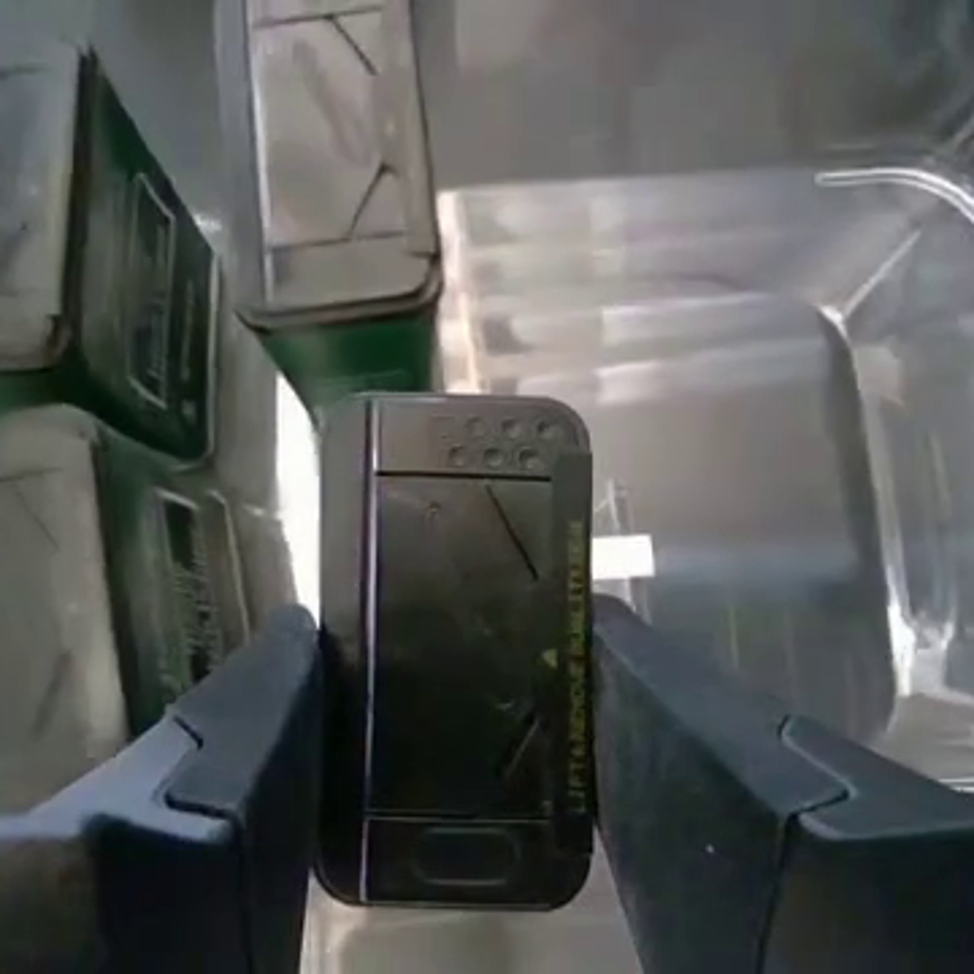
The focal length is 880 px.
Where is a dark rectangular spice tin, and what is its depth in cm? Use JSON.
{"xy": [455, 637], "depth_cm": 9.4}
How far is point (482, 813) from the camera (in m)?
0.092
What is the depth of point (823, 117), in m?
0.212
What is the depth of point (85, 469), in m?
0.124
